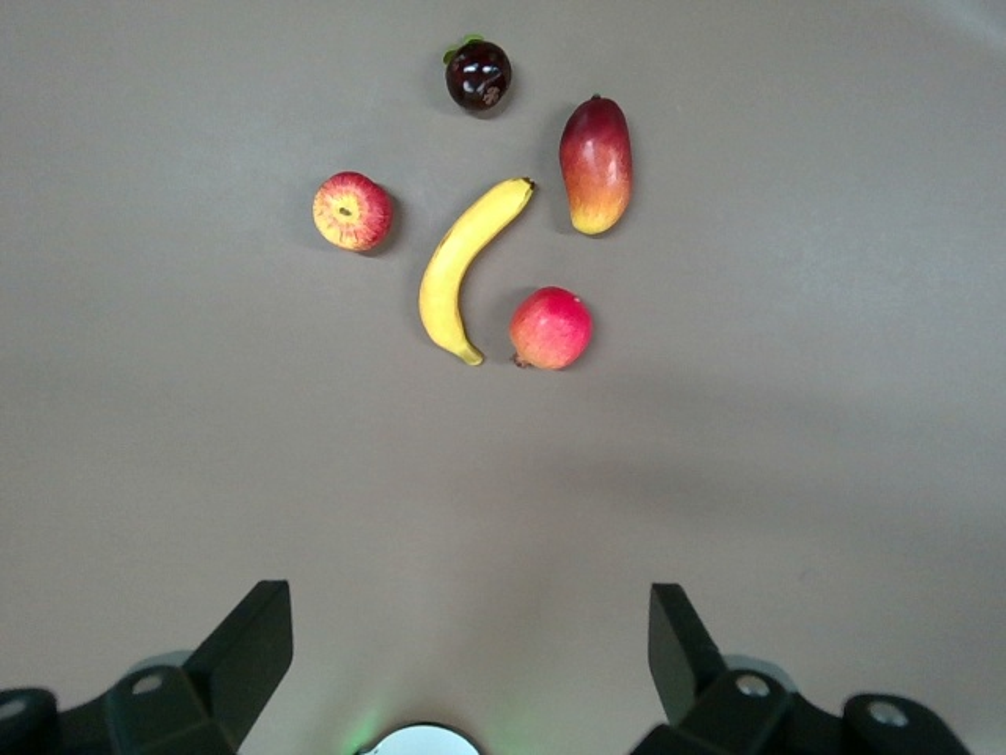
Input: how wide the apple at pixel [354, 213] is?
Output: 7.3 centimetres.
